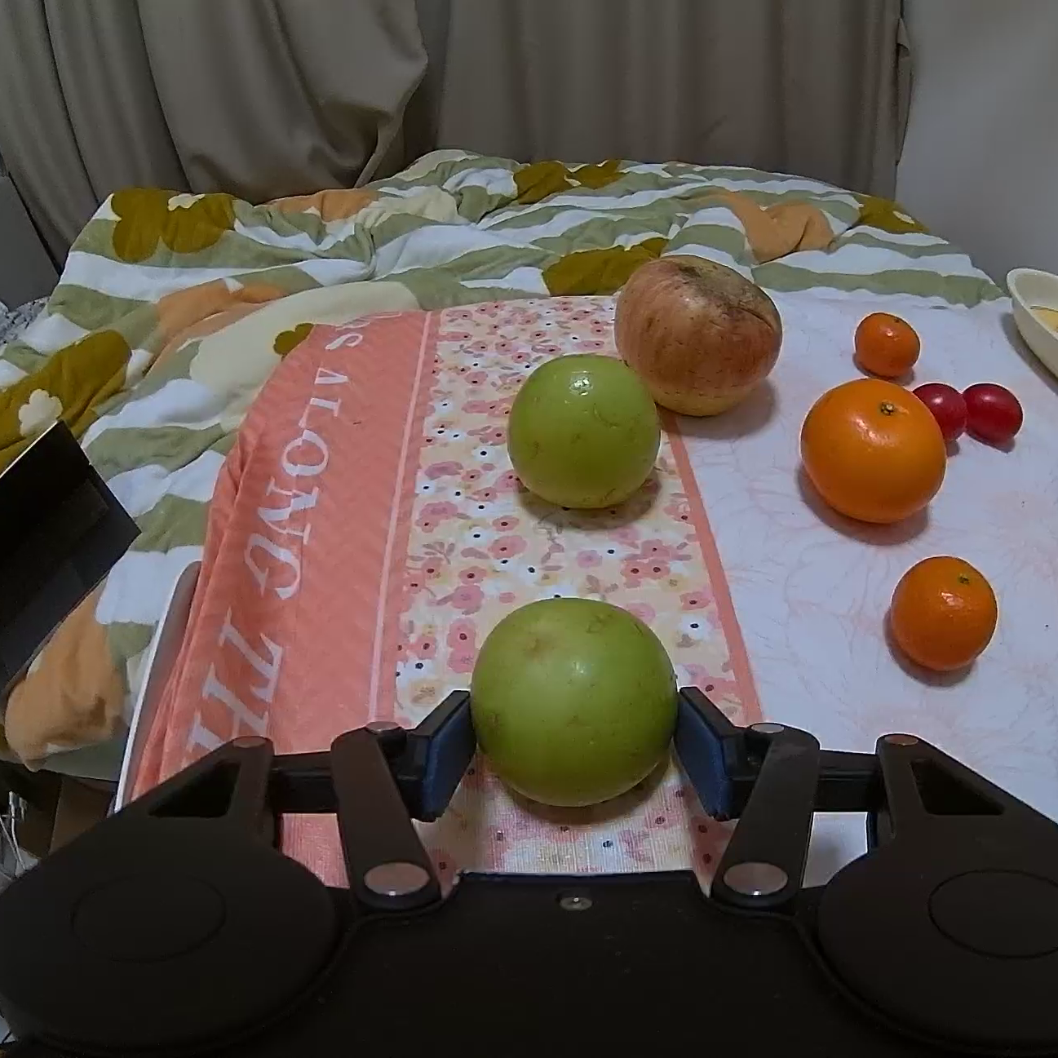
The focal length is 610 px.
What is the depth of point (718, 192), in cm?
85.8
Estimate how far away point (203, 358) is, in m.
0.589
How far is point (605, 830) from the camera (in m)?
0.153
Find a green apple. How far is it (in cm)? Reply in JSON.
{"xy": [571, 688], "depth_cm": 12.6}
